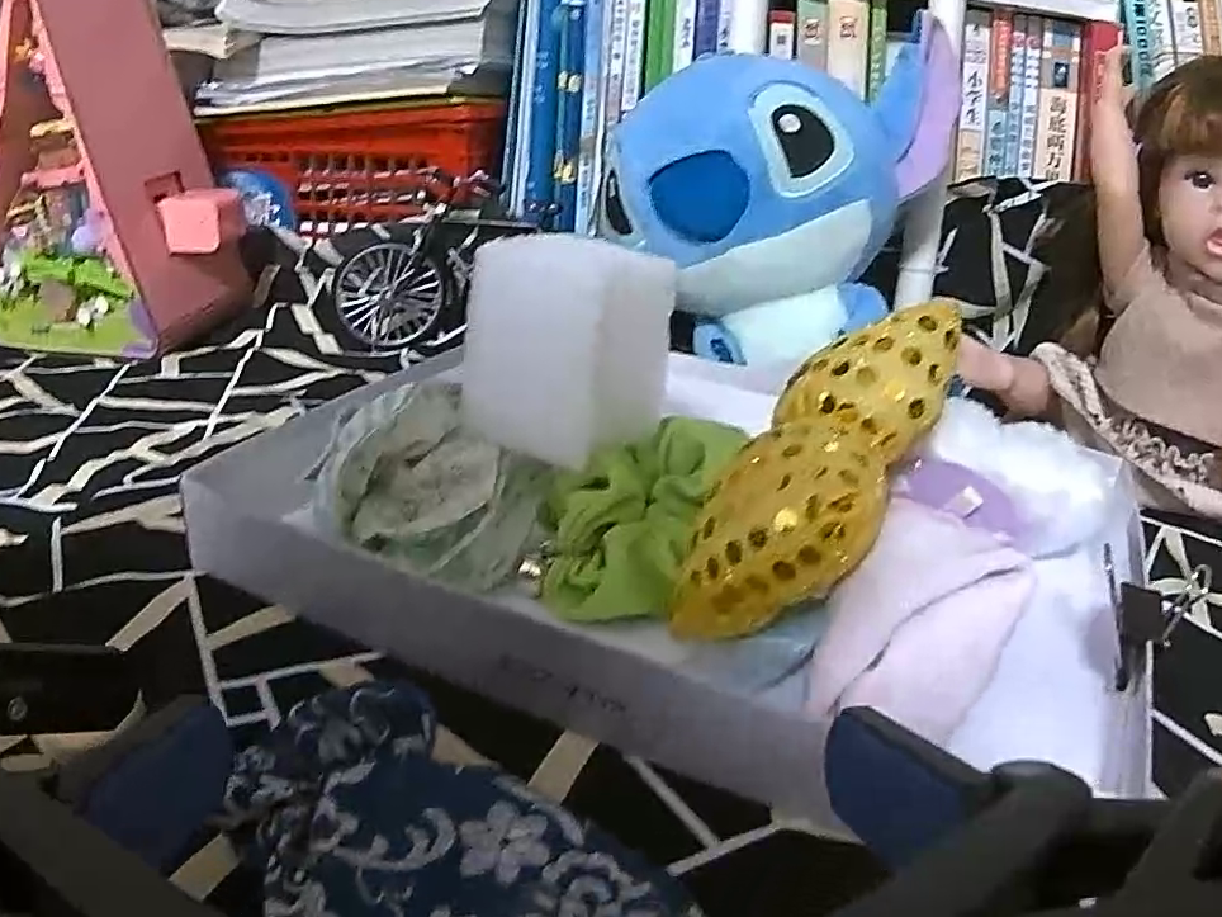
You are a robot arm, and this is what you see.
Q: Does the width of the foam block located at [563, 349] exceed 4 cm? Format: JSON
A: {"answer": true}
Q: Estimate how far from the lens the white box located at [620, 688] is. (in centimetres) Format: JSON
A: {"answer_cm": 23}
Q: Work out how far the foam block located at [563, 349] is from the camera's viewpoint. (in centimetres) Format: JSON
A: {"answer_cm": 28}
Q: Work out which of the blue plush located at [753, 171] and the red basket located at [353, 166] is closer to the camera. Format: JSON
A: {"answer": "blue plush"}
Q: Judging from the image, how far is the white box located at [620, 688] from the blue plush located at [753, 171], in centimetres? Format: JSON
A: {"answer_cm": 25}
